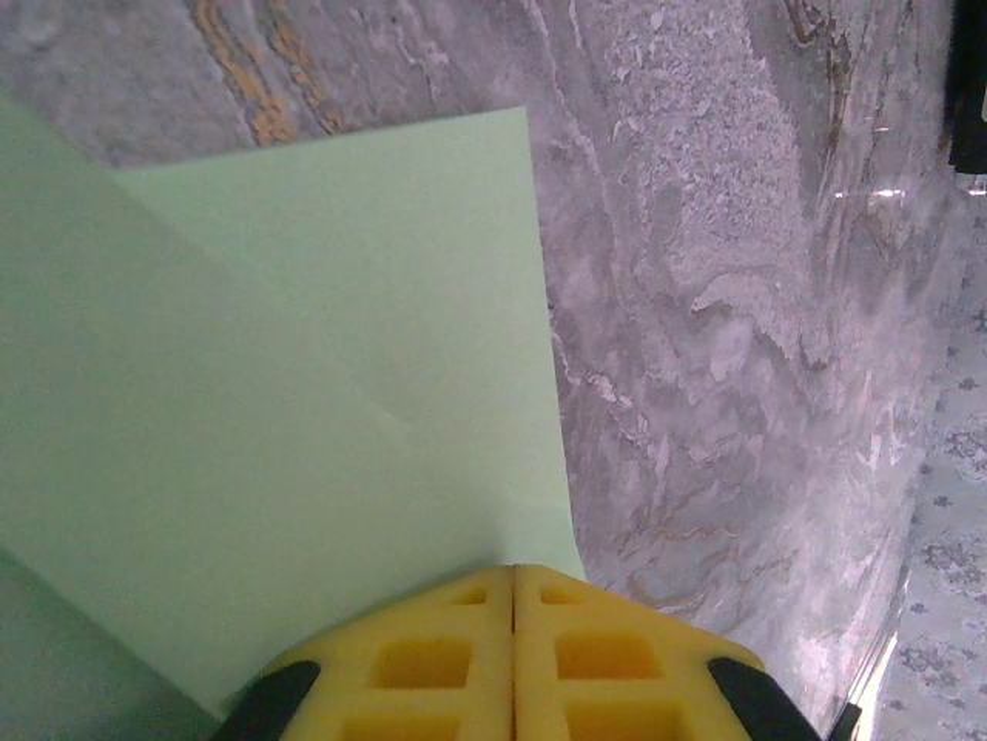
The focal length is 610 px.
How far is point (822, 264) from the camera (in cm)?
19.4
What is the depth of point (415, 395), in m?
0.07
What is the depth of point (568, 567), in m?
0.11
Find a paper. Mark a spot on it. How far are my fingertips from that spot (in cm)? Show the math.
Where the fingertips would meet: at (509, 599), depth ≈ 9.3 cm
Paper: at (279, 420), depth ≈ 6.2 cm
Ahead = object depth - fingertip depth = 6.2 - 9.3 = -3.1 cm
Right of the fingertips ≈ -2.4 cm
Down from the fingertips ≈ -3.0 cm
Straight-line distance = √(ahead² + right² + down²) = √((-3.1)² + (-2.4)² + (-3.0)²) = 4.9 cm
